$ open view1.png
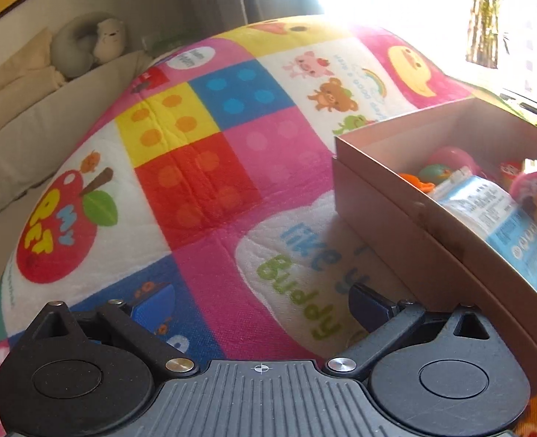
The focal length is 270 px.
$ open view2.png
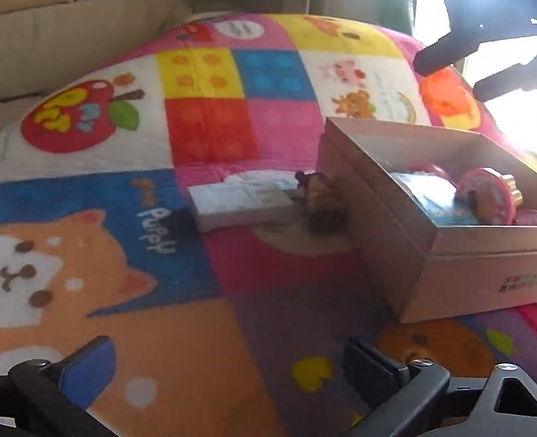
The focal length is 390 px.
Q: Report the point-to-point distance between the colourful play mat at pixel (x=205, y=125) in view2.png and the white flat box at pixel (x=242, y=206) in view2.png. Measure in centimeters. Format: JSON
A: {"estimate_cm": 16.2}
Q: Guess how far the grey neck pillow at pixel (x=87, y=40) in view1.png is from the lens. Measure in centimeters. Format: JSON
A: {"estimate_cm": 68.9}
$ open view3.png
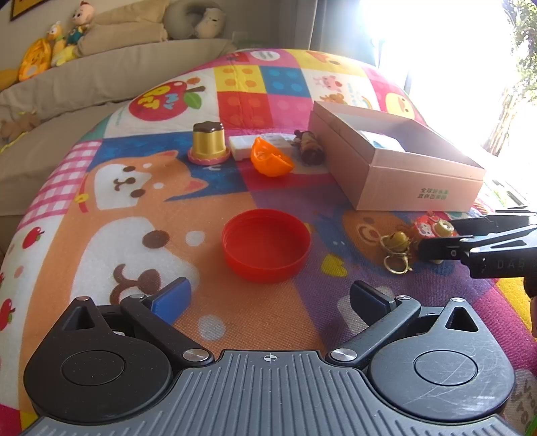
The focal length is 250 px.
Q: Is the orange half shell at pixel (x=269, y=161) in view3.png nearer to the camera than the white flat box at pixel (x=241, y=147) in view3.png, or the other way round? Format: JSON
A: {"estimate": "orange half shell"}
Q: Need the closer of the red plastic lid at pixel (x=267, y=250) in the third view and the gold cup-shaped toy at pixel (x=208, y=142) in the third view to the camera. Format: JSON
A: {"estimate": "red plastic lid"}
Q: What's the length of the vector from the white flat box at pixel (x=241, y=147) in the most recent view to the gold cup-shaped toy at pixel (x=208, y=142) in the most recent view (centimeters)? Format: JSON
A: {"estimate_cm": 4.2}
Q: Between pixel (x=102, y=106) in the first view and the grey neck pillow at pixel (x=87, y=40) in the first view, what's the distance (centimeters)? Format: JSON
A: {"estimate_cm": 30.6}
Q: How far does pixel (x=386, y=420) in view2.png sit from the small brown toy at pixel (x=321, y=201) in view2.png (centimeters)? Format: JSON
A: {"estimate_cm": 23.4}
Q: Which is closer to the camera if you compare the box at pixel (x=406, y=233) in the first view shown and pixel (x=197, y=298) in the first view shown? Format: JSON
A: {"estimate": "box at pixel (x=406, y=233) in the first view shown"}
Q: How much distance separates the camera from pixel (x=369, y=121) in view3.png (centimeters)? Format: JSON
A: {"estimate_cm": 37.1}
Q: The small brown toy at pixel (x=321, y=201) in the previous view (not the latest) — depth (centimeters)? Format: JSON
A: {"estimate_cm": 29.8}
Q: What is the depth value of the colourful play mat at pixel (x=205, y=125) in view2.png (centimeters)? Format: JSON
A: {"estimate_cm": 41.9}
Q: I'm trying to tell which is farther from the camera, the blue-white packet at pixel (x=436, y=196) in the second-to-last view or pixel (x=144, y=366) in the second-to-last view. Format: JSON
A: {"estimate": "blue-white packet at pixel (x=436, y=196) in the second-to-last view"}
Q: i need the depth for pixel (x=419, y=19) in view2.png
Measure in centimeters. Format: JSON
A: {"estimate_cm": 279.3}
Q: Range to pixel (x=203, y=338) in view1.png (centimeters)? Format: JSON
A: {"estimate_cm": 15.7}
